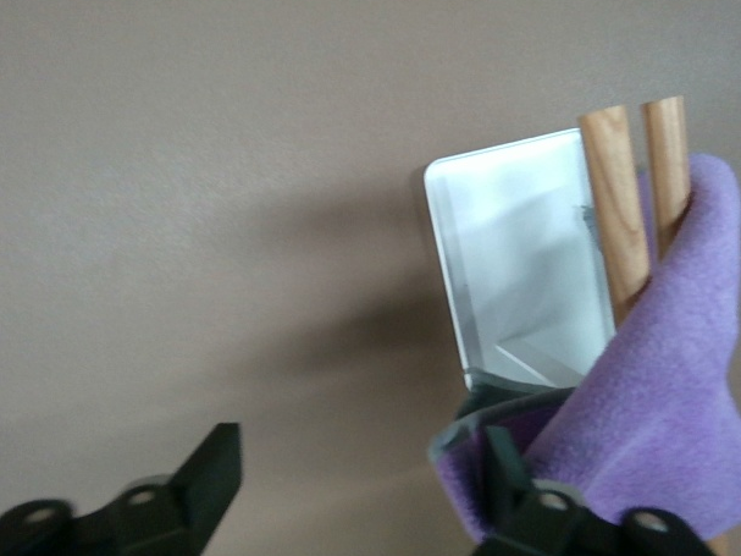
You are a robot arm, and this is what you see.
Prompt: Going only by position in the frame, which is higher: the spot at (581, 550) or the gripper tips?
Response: The gripper tips are higher in the frame.

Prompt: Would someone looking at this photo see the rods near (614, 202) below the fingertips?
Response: No.

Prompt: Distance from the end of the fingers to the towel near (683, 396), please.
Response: It's 0.108 m.

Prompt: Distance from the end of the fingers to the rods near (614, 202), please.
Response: It's 0.124 m.

